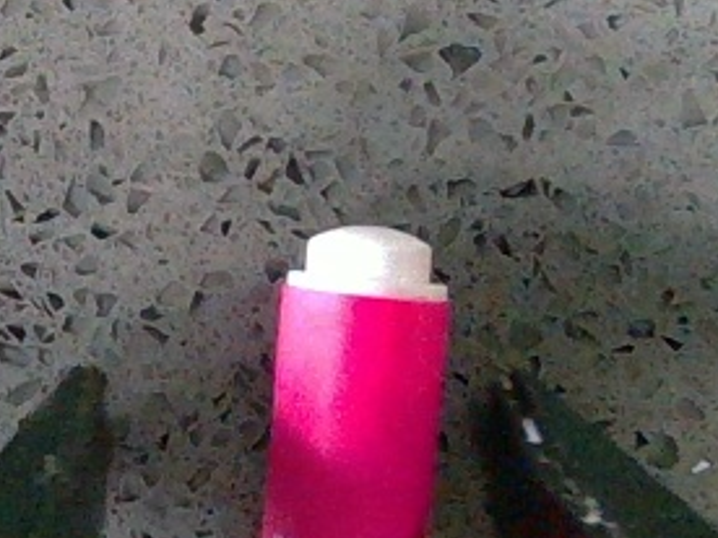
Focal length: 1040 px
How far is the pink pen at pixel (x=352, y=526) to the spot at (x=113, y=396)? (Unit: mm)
27
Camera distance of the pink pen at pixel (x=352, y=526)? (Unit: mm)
91
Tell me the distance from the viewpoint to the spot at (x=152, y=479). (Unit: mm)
102
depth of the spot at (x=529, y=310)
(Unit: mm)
105
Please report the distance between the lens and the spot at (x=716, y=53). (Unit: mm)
105
